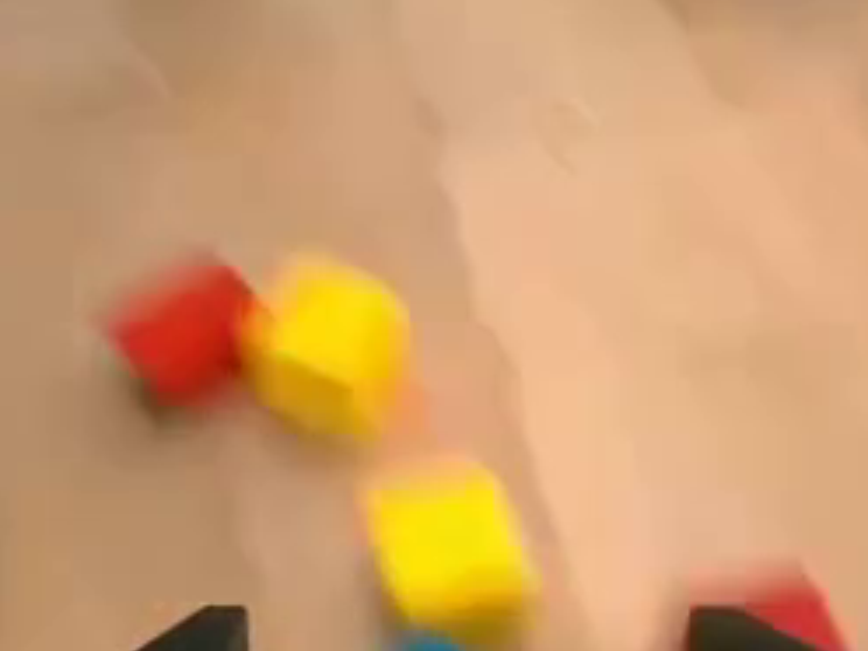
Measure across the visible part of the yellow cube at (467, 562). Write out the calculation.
Actual size ≈ 3.2 cm
Endpoints: (378, 582), (522, 551)
Size in pixels = √((522 − 378)² + (582 − 551)²) = 147 px
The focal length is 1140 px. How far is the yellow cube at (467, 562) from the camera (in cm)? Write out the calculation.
Depth = focal length × actual size ÷ size in pixels = 1140 × 3.2 ÷ 147 = 24.8 cm
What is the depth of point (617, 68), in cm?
37.8
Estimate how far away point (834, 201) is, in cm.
33.4
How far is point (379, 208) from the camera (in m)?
0.35
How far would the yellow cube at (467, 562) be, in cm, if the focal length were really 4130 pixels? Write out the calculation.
Depth = focal length × actual size ÷ size in pixels = 4130 × 3.2 ÷ 147 = 89.9 cm
